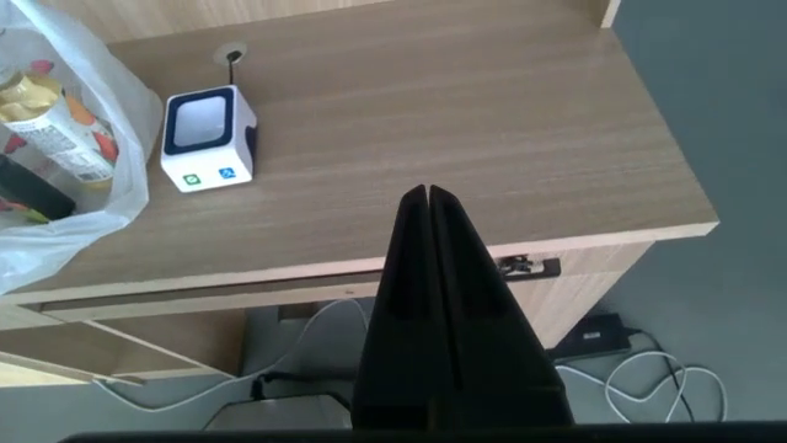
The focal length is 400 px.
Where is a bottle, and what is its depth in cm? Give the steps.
Position in the image: (47, 117)
Edges: (38, 147), (74, 98)
Span in pixels = √((74 - 38)² + (147 - 98)²) = 61 px
Physical span ≈ 6.8 cm
Depth = focal length × physical span / span in pixels = 400 × 6.8 / 61 = 44.6 cm
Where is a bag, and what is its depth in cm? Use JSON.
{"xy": [121, 106], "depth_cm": 49.6}
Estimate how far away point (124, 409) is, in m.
1.07
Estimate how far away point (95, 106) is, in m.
0.51
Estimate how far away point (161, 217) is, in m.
0.49
